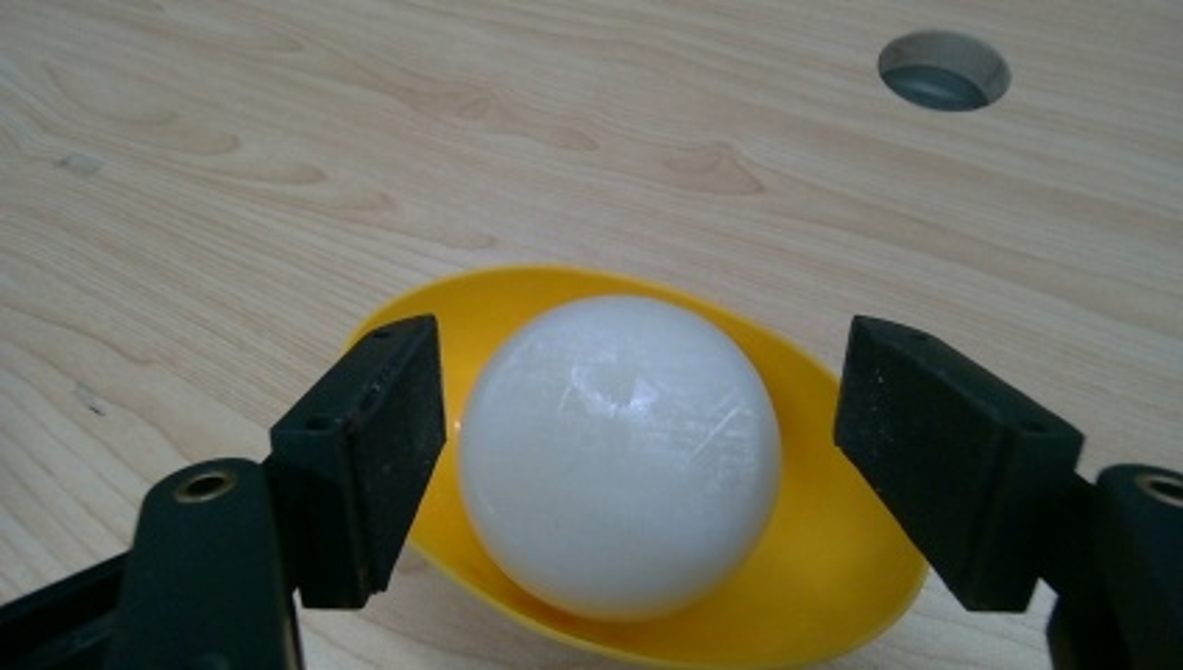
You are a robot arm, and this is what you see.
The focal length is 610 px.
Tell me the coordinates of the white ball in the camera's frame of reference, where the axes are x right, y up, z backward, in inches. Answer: (0.2, -0.8, -4.5)
